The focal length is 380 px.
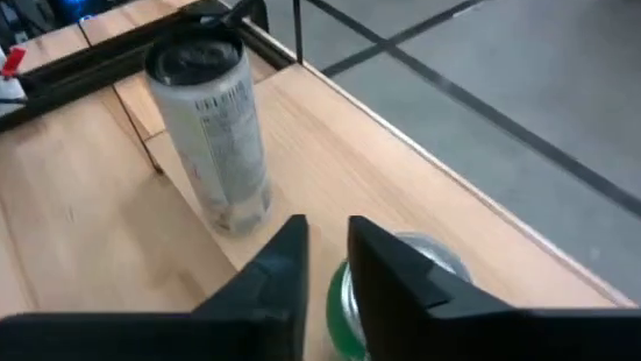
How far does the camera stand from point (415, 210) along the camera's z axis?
1.057 ft

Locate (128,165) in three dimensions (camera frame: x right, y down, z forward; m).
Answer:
(-0.214, -0.016, 0.407)

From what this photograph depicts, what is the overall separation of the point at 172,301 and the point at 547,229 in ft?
4.29

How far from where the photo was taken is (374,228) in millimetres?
95

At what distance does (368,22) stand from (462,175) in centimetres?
104.9

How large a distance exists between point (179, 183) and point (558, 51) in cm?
208.6

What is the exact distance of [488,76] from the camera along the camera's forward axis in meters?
1.75

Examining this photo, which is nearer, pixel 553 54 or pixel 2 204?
pixel 2 204

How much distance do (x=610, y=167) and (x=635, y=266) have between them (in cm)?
40.3

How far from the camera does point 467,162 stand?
1454mm

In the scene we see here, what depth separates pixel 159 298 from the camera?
31.9 cm

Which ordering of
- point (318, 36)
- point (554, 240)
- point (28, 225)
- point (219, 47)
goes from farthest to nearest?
point (318, 36) > point (554, 240) > point (28, 225) > point (219, 47)

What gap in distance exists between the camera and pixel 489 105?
1.64 metres

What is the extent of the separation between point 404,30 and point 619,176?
3.781 ft

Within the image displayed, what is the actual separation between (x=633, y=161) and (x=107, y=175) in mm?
1760

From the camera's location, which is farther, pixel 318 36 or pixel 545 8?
pixel 545 8

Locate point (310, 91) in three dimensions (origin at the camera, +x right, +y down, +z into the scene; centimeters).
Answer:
(-1.2, -9.8, 41.1)

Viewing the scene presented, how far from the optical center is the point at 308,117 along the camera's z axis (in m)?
0.39

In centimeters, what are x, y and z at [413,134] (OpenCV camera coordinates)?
(37.3, -18.7, 153.6)

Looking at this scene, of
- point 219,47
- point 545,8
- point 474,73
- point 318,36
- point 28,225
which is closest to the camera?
point 219,47

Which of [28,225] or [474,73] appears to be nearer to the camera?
[28,225]

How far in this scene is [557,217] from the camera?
1.31 meters

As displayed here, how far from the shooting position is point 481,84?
1718mm
